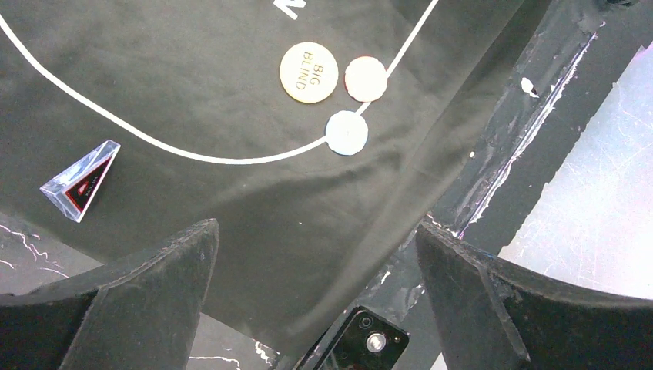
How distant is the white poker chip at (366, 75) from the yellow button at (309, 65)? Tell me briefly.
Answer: Best guess: 52 mm.
